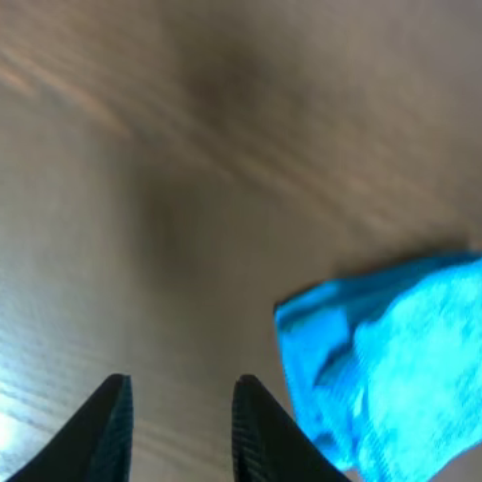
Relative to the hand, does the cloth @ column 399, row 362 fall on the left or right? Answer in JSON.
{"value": "right"}
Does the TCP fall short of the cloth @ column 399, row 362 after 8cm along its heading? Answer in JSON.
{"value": true}
